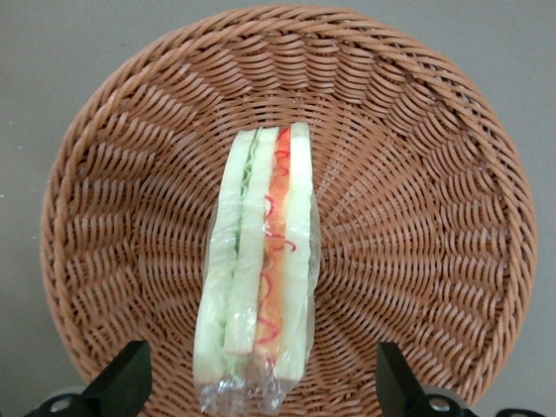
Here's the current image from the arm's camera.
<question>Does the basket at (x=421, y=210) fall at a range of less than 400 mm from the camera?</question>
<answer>yes</answer>
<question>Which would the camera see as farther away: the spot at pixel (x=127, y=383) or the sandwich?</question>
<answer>Farther: the sandwich</answer>
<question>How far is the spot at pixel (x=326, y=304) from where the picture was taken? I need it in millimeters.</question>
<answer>Maybe 269 mm.</answer>
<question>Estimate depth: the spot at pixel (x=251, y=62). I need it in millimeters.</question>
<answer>Its depth is about 231 mm.</answer>
